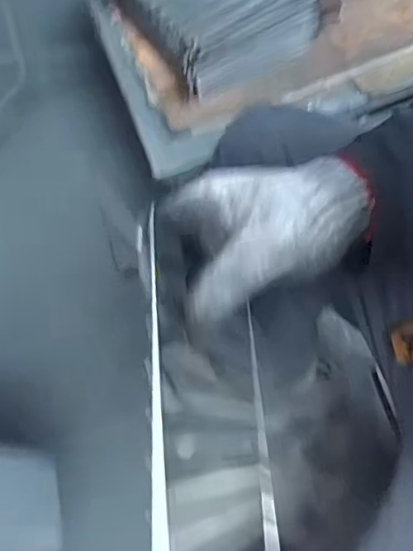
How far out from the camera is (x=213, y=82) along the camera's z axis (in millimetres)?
696

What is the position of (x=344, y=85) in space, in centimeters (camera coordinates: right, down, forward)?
(17.4, -24.1, 67.8)

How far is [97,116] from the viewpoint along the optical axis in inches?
45.22

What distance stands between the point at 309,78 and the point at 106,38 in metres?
0.295

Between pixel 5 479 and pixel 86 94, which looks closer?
pixel 5 479

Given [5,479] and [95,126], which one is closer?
[5,479]

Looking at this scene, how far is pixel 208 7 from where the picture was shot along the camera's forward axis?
64.0cm

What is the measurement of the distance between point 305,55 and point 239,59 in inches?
3.62

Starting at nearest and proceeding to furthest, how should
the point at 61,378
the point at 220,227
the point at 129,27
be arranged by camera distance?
the point at 220,227, the point at 129,27, the point at 61,378

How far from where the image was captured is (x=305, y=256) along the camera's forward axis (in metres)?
0.321

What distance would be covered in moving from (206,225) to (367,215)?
11.0cm

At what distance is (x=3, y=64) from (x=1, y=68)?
0.012m

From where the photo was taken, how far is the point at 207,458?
915 mm

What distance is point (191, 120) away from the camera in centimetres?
66.2

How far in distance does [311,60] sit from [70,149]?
63.0 cm

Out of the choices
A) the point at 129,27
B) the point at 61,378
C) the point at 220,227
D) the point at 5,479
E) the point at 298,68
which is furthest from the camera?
the point at 61,378

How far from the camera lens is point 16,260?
1.179 m

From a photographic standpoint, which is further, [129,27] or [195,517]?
[195,517]

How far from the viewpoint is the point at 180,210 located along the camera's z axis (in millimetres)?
323

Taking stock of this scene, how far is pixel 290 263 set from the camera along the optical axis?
1.042 feet

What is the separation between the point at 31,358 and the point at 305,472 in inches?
21.60

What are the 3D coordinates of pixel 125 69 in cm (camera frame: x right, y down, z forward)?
(-10.4, -26.8, 72.2)

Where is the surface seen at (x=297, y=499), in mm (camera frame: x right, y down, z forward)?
(148, 352, 909)
